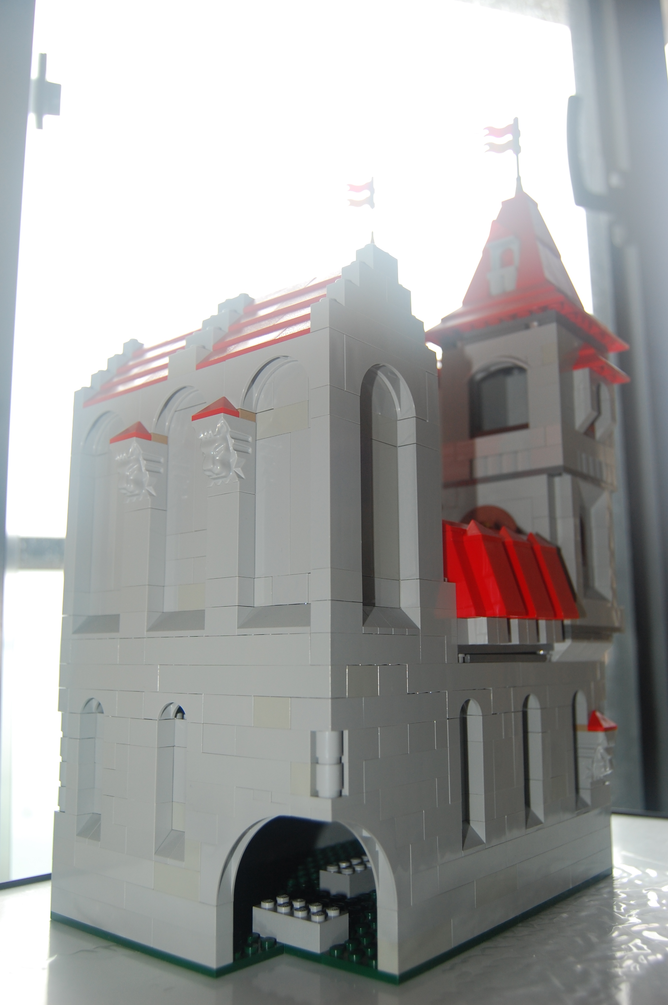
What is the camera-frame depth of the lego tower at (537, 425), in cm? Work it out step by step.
Opposite edges: (526, 192), (526, 641)
Actual span across the line of sight ≈ 22.9 cm
Span in pixels = 641 - 192 = 449 px
Focal length ≈ 840 px
Depth = focal length * actual span / span in pixels = 840 * 22.9 / 449 = 42.8 cm
